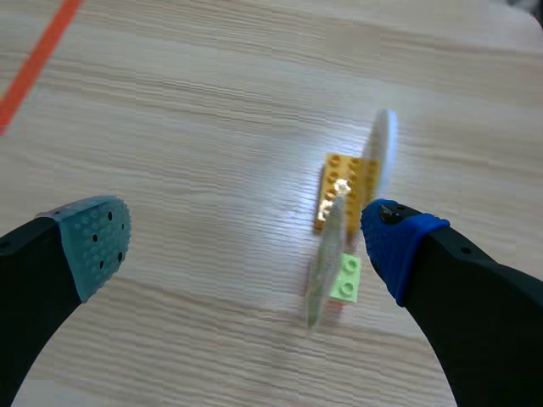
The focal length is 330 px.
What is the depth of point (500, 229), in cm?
31.2
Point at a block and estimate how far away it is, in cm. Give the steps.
Position in the image: (345, 278)
Endpoints: (342, 301), (350, 252)
Size in the image = √((350 − 342)² + (301 − 252)²) = 50 px
Physical size ≈ 3.7 cm
Depth = focal length × physical size / size in the image = 330 × 3.7 / 50 = 24.4 cm
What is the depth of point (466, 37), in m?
0.401
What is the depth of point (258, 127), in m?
0.330
